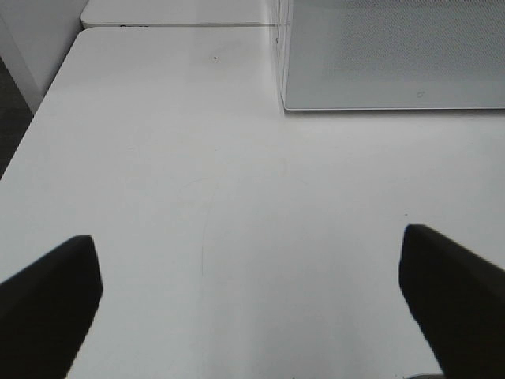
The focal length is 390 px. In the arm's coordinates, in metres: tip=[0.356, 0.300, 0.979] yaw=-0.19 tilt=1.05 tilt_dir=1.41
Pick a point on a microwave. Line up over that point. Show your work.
Microwave: pixel (351, 54)
Where the gripper would land: below the picture
Gap right in the picture ≈ 0.117 m
Gap up in the picture ≈ 0.349 m
Picture right, in the arm's axes = (cos(yaw), sin(yaw)) = (cos(-0.19), sin(-0.19)) = (0.982, -0.189)
Picture up, in the arm's axes = (-sin(yaw), cos(yaw)) = (0.189, 0.982)
Move = gap right × picture right + gap up × picture up = 0.117 × (0.982, -0.189) + 0.349 × (0.189, 0.982) = (0.181, 0.321) m
New position = tip + move = (0.356, 0.300) + (0.181, 0.321) = (0.537, 0.621) m
Distance to move = √(0.181² + 0.321²) = 0.369 m
Lined up already (within 0.02 m)? 0.369 ≥ 0.02, so no
